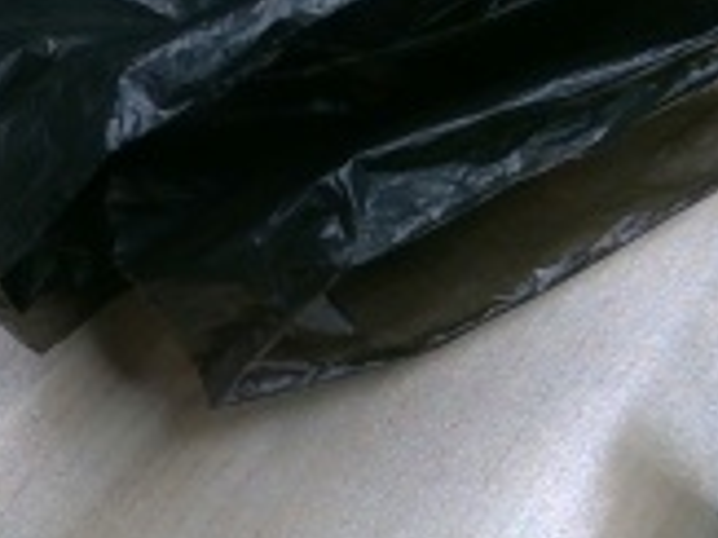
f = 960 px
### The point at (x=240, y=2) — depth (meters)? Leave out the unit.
0.070

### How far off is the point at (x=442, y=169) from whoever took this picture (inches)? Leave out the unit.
3.4

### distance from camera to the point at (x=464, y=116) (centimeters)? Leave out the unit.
8.5

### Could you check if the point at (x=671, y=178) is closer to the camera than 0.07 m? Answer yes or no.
No

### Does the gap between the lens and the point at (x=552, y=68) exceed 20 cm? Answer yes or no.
No

